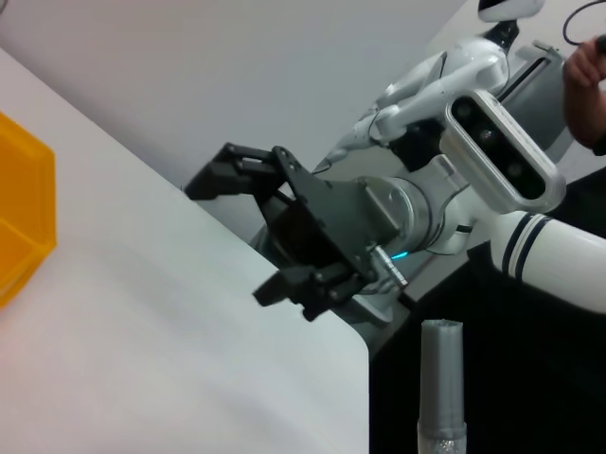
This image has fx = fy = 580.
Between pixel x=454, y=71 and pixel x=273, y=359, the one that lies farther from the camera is pixel x=454, y=71.
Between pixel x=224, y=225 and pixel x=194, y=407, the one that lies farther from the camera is pixel x=224, y=225.
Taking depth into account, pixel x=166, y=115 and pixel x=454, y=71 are 51.8 inches apart.
